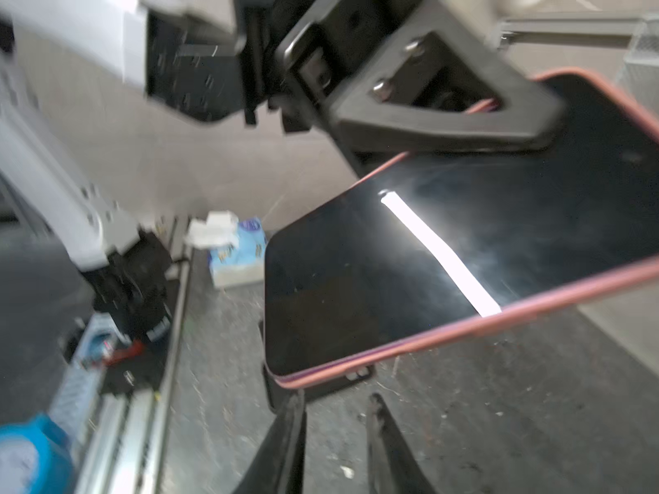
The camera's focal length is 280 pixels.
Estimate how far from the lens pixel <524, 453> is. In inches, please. 12.8 inches
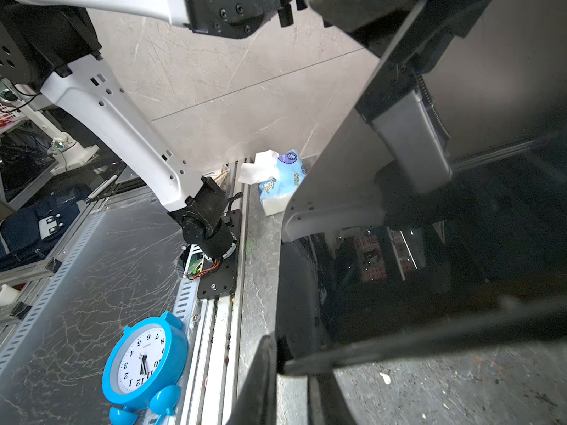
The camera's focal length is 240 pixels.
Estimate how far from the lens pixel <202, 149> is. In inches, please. 27.2 inches
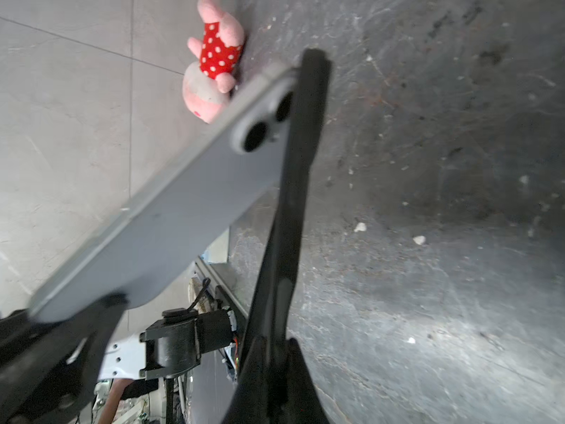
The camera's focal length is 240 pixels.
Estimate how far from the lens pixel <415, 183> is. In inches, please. 7.0 inches
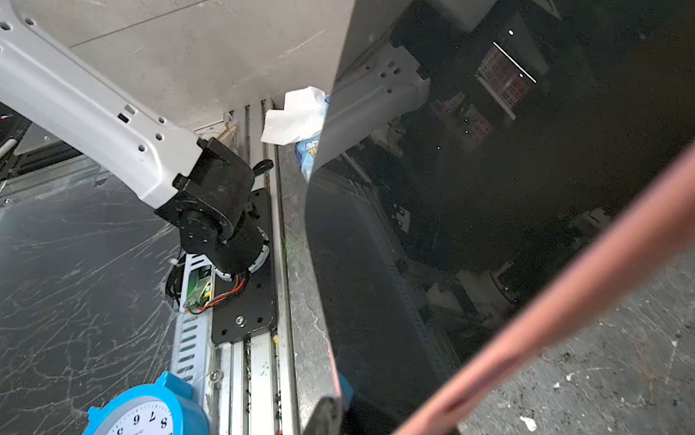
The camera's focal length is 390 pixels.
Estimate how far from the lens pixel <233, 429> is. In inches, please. 15.1 inches
